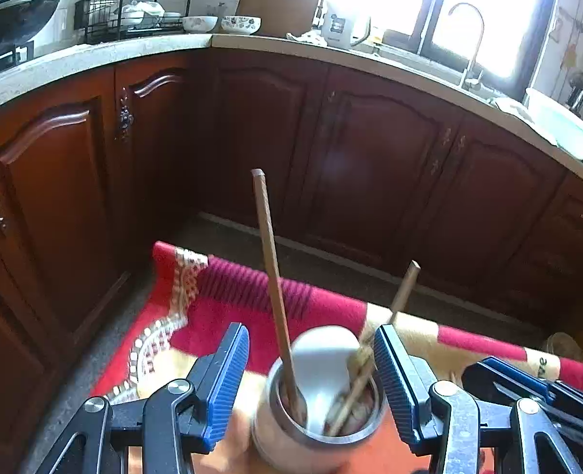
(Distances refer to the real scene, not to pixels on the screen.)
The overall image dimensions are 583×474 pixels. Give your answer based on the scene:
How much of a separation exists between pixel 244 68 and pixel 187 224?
667 millimetres

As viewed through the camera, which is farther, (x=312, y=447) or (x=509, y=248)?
(x=509, y=248)

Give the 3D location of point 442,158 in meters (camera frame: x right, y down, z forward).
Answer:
(0.453, -0.248, 0.803)

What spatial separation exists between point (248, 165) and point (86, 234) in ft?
1.968

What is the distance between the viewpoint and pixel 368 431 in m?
0.159

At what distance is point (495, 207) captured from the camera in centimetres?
81.4

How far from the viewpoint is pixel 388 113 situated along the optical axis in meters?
0.787

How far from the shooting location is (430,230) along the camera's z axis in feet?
3.117

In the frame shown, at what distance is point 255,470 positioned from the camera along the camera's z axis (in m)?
0.218

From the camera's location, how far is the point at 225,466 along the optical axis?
0.218 metres

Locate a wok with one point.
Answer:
[0, 27]

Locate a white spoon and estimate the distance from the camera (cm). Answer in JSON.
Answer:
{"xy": [325, 370], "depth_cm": 19.8}

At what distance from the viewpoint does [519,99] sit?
1.018 m

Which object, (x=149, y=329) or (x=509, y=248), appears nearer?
(x=149, y=329)

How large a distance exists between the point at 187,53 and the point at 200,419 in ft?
3.132

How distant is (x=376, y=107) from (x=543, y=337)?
4.215 feet

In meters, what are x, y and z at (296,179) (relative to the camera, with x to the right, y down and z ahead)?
(0.016, -0.199, 1.013)

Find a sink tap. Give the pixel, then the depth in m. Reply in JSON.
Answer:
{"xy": [480, 43], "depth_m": 0.822}

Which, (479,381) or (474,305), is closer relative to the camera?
(479,381)

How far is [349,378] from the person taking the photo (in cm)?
19.8
